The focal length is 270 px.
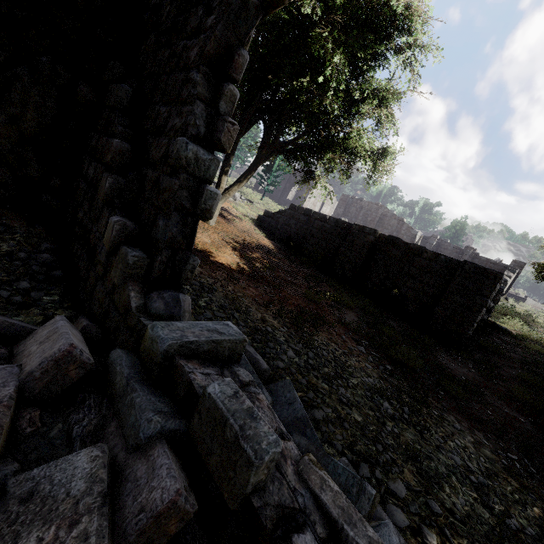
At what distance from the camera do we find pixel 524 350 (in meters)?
11.8

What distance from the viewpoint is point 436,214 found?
67.7 metres

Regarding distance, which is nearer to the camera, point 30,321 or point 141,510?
point 141,510

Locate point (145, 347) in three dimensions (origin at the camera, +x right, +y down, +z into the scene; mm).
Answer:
(-996, 594, 2146)

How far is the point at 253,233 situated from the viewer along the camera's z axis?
45.7ft

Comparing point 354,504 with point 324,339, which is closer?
point 354,504

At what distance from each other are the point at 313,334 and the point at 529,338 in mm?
14067

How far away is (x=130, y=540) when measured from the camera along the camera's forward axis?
3.91 ft

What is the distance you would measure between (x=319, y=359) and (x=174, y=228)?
4.06 m

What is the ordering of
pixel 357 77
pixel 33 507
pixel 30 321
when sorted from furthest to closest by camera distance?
pixel 357 77, pixel 30 321, pixel 33 507

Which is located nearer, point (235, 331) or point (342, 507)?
point (342, 507)

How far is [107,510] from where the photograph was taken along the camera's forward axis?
3.86ft

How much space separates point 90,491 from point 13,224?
530cm

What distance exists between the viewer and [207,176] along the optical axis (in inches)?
128

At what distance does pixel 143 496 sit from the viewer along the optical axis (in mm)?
1289

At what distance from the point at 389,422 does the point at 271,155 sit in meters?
10.1

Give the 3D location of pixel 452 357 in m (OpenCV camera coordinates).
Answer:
(5.98, 2.83, 9.00)

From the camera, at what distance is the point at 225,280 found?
23.2 ft

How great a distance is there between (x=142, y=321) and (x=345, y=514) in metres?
2.06

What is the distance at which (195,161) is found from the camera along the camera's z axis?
3090 millimetres

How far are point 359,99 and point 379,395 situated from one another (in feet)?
31.6

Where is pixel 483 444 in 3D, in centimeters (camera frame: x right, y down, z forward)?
(405, 332, 521)

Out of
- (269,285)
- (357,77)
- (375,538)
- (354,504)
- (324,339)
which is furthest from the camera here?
(357,77)
